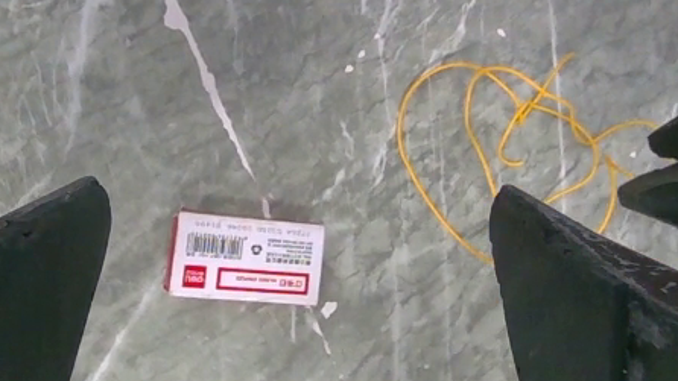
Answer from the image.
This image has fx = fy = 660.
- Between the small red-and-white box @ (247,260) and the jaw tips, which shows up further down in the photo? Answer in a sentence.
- The small red-and-white box @ (247,260) is further down in the photo.
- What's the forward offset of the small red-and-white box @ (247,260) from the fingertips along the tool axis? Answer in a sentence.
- To be level with the small red-and-white box, the gripper must still advance 5.8 centimeters.
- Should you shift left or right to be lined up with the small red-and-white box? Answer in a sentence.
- In this image, the small red-and-white box sits on the gripper's left.
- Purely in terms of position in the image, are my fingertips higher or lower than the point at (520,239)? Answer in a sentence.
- The fingertips are higher in the image.
